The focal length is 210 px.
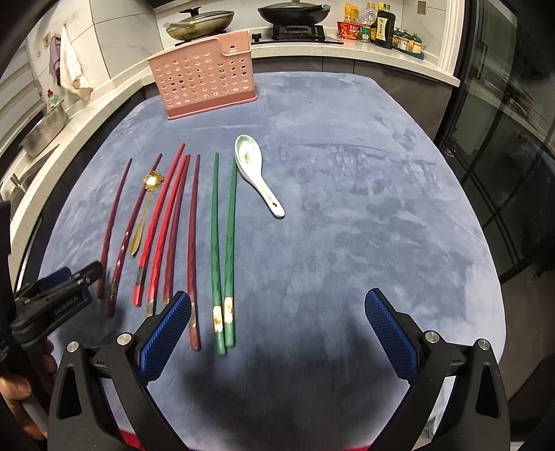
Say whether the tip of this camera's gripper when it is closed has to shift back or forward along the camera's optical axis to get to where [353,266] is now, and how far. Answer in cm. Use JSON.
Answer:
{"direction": "forward", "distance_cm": 4.8}

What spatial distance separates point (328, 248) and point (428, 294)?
0.348 ft

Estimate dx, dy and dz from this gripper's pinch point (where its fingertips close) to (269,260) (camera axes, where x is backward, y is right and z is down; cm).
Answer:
(-5.6, -1.0, -1.3)

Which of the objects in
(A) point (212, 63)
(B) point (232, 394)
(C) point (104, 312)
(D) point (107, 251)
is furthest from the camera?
(A) point (212, 63)

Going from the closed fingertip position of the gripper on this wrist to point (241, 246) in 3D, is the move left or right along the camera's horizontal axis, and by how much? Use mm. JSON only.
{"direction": "left", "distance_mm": 36}

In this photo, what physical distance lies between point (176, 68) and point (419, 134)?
17.36 inches

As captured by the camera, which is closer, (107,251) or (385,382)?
(385,382)

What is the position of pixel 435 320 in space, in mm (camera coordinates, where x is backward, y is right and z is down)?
(-142, 138, 77)

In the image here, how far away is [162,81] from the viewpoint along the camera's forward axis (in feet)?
0.906

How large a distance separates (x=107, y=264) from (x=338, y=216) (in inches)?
10.46

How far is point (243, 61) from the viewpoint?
0.928 feet

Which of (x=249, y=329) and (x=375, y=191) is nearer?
(x=249, y=329)

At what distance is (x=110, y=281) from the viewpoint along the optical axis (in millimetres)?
181

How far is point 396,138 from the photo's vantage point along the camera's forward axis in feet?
0.905

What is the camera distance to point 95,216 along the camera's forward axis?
23.2 cm

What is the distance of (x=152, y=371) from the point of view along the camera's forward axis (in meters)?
0.060

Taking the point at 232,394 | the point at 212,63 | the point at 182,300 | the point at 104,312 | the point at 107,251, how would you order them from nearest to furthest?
the point at 182,300, the point at 232,394, the point at 104,312, the point at 107,251, the point at 212,63

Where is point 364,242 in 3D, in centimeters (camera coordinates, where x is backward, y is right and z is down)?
(-18.8, 7.9, 0.8)

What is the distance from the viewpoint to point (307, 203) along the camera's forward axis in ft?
0.708

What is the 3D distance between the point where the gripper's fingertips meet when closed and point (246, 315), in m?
0.051

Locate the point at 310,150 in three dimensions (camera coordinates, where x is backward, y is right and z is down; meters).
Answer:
(-0.260, 0.040, -0.106)

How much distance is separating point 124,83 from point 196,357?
0.997m

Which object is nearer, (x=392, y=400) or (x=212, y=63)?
(x=392, y=400)

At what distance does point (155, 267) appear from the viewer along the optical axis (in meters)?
0.183

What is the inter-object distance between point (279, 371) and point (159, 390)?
0.108 m

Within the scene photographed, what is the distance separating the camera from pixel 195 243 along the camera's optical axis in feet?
0.651

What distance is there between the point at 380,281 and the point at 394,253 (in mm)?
33
